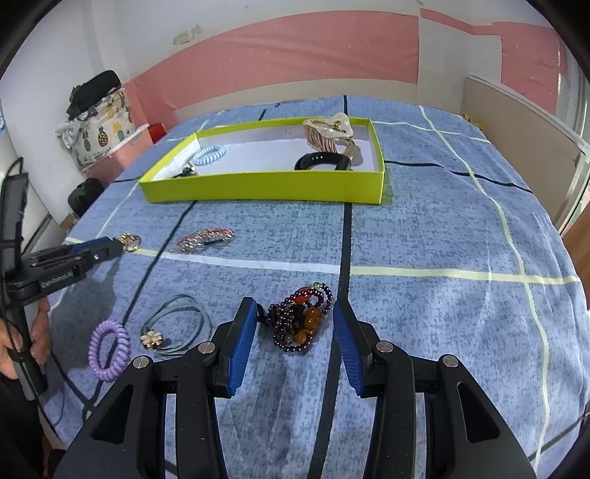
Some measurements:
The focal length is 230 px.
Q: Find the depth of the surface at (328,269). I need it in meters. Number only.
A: 0.154
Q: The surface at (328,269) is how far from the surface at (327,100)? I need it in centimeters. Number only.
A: 41.4
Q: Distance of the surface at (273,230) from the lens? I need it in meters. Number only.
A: 0.186
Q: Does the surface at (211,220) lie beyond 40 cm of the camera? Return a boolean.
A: false
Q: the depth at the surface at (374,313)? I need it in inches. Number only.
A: 5.0
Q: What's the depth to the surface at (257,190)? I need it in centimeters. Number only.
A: 20.4
